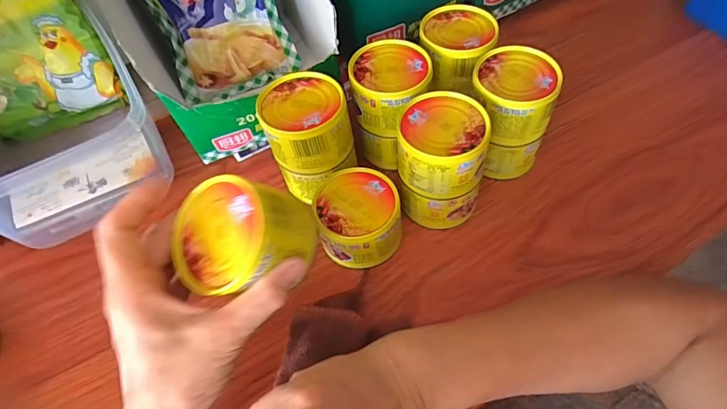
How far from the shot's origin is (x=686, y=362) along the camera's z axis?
23.4 centimetres

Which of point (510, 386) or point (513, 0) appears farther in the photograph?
point (513, 0)

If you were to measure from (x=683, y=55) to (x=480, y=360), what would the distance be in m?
0.516

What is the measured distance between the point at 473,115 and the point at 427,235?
4.47 inches

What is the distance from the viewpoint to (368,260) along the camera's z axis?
344 mm

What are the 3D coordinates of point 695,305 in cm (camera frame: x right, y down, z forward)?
(22.8, 7.0, 26.0)

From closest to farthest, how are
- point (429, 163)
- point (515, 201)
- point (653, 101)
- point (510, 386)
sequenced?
point (510, 386), point (429, 163), point (515, 201), point (653, 101)

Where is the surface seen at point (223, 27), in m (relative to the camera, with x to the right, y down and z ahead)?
(-0.145, -0.184, 0.451)

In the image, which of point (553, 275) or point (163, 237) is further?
point (553, 275)

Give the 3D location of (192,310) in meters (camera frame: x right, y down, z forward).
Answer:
(-0.093, 0.059, 0.230)

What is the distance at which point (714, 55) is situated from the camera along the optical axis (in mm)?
492

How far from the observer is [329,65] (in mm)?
386

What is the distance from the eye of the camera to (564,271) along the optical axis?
1.091 feet

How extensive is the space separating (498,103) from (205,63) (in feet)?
1.015

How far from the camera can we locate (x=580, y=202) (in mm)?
376

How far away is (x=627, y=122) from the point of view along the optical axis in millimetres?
444

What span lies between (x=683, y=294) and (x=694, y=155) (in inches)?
8.37

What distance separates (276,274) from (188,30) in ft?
1.084

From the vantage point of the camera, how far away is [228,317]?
22.9cm

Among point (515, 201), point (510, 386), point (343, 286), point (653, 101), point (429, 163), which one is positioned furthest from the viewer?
point (653, 101)

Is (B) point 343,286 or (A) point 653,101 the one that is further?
(A) point 653,101

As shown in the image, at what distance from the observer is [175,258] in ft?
0.862

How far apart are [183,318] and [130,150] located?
0.251m
